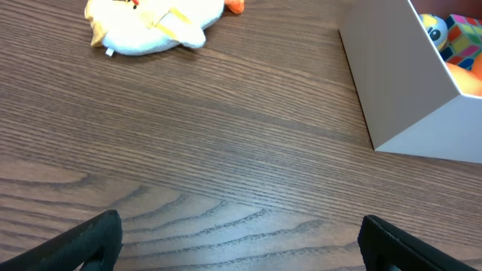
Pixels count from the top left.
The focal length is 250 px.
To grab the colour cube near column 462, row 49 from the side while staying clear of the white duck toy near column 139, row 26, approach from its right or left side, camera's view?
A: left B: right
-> B: right
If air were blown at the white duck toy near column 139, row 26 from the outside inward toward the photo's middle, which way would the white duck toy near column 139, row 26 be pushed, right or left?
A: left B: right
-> B: right
